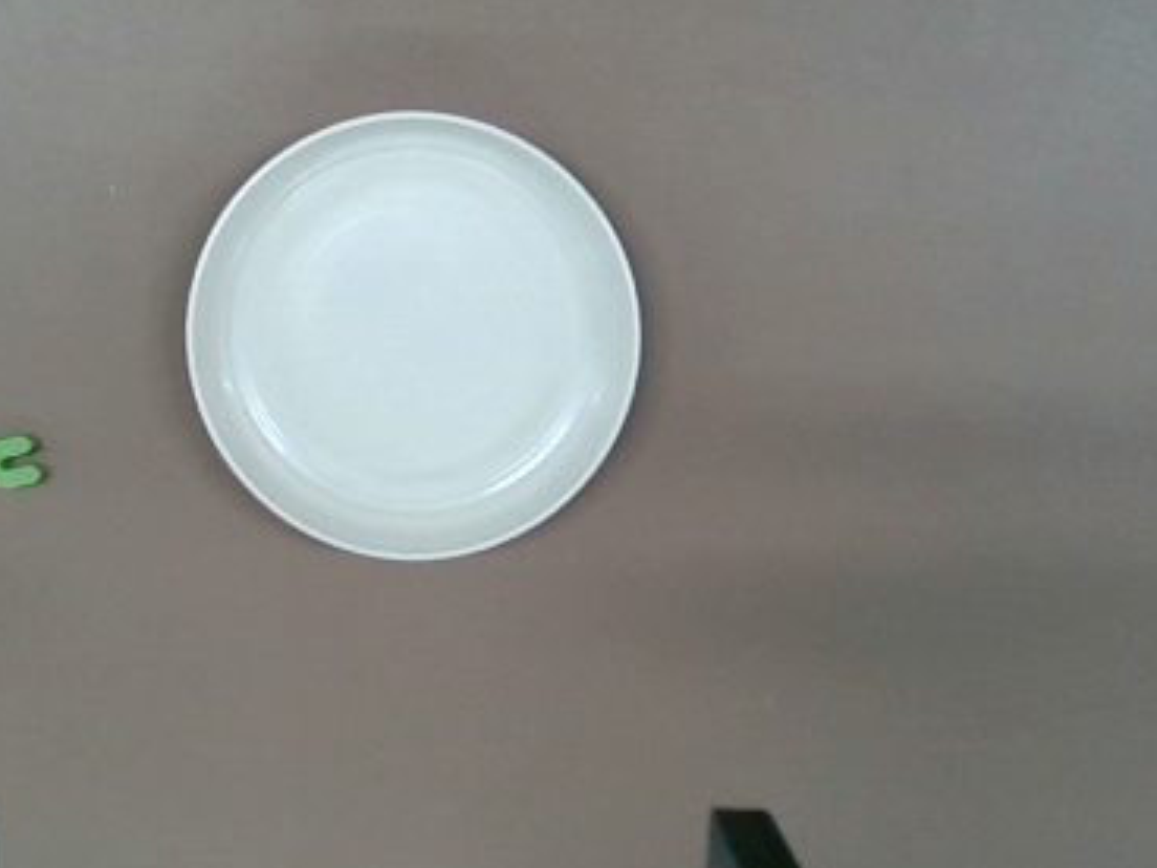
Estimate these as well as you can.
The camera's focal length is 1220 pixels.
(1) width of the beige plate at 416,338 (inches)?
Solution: 7.9 in
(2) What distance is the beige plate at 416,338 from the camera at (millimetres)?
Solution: 554 mm
